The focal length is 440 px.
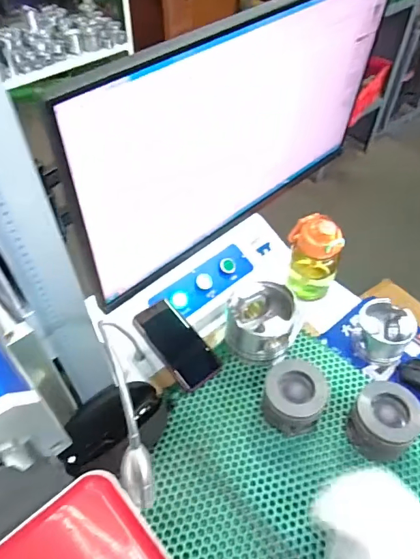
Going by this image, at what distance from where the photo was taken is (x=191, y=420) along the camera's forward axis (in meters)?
0.679

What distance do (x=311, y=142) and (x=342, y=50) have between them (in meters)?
0.134

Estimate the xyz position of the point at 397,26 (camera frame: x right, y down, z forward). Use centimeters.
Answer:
(84.1, -113.5, 197.6)

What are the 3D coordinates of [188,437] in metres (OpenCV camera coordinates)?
(-0.032, 0.240, 0.658)

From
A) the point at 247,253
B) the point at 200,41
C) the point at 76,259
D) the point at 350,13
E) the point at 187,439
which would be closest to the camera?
the point at 200,41

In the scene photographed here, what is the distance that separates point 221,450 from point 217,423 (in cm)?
4.2

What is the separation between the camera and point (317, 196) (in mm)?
2580

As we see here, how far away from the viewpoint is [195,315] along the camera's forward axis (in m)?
0.799

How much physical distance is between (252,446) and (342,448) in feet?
0.438

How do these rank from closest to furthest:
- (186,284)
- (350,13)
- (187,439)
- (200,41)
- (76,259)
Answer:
(200,41) → (76,259) → (350,13) → (187,439) → (186,284)

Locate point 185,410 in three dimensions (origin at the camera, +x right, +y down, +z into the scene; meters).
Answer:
(-0.038, 0.208, 0.689)

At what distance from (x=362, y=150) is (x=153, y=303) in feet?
6.950

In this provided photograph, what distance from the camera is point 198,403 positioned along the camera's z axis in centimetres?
69.6

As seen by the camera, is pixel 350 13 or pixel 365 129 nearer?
pixel 350 13

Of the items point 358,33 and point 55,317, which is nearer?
point 55,317

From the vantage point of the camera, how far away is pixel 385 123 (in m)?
2.452

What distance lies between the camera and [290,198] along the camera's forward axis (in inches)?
97.89

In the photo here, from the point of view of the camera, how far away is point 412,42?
6.613ft

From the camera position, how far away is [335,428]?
668 mm

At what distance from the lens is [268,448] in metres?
0.653

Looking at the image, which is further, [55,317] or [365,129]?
[365,129]

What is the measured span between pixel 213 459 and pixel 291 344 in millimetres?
241

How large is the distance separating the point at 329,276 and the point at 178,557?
1.790 ft
